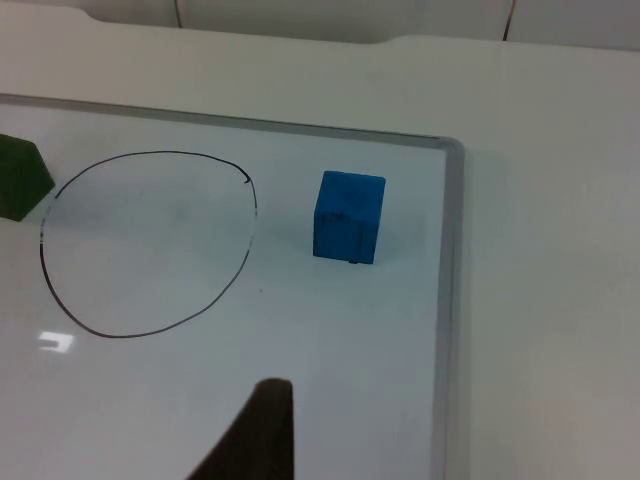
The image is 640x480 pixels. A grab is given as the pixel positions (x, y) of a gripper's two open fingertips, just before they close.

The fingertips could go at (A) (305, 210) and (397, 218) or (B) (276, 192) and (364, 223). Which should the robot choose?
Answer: A

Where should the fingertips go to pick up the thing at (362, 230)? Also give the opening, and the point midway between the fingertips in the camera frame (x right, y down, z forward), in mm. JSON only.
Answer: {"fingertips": [[305, 216], [393, 227]], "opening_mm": 72, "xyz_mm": [25, -28, 491]}

